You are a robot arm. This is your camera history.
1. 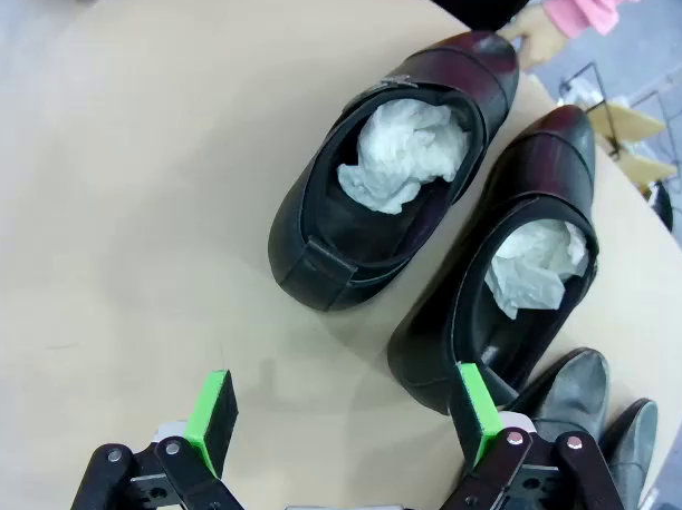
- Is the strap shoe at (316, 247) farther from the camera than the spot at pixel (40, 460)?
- No.
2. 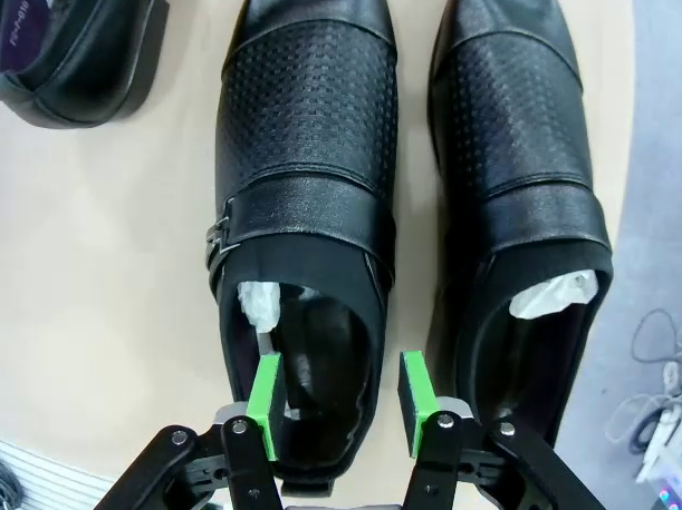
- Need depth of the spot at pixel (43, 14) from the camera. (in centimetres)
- 11.0 cm.
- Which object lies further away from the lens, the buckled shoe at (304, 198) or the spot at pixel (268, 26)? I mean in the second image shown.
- The spot at pixel (268, 26).
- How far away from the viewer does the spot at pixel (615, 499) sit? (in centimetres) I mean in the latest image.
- 153.5 cm.
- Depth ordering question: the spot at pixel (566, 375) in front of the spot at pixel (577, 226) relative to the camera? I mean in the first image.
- No.
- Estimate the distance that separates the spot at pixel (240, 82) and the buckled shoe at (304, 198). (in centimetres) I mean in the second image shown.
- 6.6 cm.
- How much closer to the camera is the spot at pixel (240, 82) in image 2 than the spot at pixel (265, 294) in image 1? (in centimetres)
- 9.6 cm.
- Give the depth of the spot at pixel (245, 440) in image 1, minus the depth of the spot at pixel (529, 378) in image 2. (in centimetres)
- 4.5 cm.
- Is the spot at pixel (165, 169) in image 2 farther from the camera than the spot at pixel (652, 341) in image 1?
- No.
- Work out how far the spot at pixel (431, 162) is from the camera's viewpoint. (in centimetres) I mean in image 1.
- 21.3 cm.
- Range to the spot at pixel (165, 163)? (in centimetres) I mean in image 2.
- 21.5 cm.
